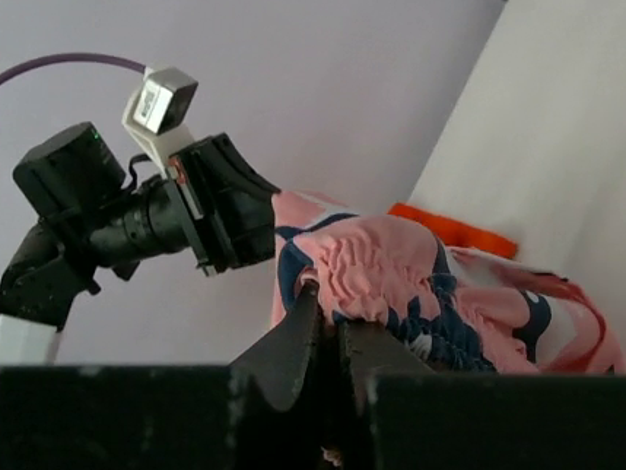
**Question:** quick check: the spot at pixel 146,135 or the spot at pixel 609,38 closer to cam?
**Answer:** Of the spot at pixel 146,135 and the spot at pixel 609,38, the camera is closer to the spot at pixel 146,135.

**Question:** quick check: the spot at pixel 282,108 or the spot at pixel 546,153 closer to cam?
**Answer:** Of the spot at pixel 282,108 and the spot at pixel 546,153, the camera is closer to the spot at pixel 546,153.

**Question:** quick check: the spot at pixel 73,460 or the spot at pixel 240,101 closer to cam?
**Answer:** Of the spot at pixel 73,460 and the spot at pixel 240,101, the camera is closer to the spot at pixel 73,460.

**Question:** distance camera the spot at pixel 247,299
**Answer:** The estimated depth of the spot at pixel 247,299 from the camera is 37.4 inches.

**Question:** How far from the spot at pixel 609,38 is the spot at pixel 546,153?
**Answer:** Taking depth into account, the spot at pixel 546,153 and the spot at pixel 609,38 are 6.2 inches apart.

